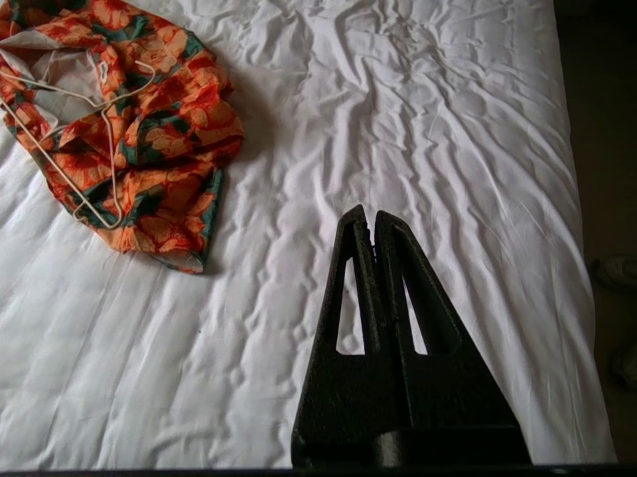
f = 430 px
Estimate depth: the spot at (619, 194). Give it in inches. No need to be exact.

Somewhere near 62 in.

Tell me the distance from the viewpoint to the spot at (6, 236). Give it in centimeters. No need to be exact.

61 cm or so.

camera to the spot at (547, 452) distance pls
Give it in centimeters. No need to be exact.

Its depth is about 45 cm.

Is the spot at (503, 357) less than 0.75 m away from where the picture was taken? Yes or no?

yes

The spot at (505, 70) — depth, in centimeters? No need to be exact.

73 cm or so.

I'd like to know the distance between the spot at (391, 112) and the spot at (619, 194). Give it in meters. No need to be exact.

Just about 1.37 m.

